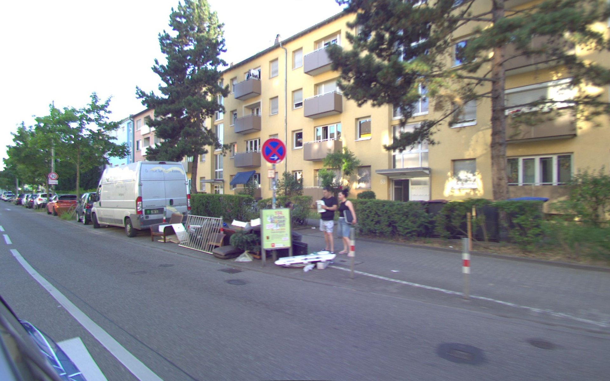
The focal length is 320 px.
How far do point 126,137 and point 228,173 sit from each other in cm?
2793

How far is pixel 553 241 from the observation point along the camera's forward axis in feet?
24.0

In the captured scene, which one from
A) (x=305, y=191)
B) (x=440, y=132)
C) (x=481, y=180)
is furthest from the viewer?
(x=305, y=191)

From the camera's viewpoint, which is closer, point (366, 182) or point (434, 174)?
point (434, 174)

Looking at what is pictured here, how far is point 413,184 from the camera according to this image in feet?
63.2

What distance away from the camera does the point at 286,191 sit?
22370mm

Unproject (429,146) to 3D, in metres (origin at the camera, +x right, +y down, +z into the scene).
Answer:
(6.29, -2.02, 15.47)

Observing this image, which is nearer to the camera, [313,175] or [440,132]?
[440,132]

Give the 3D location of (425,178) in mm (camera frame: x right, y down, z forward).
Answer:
(6296, -519, 15889)

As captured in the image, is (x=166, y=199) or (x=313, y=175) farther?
(x=313, y=175)

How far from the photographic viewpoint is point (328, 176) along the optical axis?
677 inches

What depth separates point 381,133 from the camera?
17313mm

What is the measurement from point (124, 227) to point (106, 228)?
2.47 metres

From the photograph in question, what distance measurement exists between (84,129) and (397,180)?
1989 centimetres

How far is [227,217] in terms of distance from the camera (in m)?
15.0

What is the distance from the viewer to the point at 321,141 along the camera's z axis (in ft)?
63.8

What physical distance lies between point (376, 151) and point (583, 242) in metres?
11.1

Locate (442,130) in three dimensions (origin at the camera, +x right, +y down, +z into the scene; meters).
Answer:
(6.74, -2.70, 14.99)

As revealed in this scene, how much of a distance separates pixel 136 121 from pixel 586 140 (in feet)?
157

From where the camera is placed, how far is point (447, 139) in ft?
48.9

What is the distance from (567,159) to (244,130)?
64.6 feet

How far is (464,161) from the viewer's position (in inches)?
573

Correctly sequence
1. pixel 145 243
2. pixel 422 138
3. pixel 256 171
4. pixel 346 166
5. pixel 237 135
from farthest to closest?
pixel 237 135, pixel 256 171, pixel 346 166, pixel 422 138, pixel 145 243
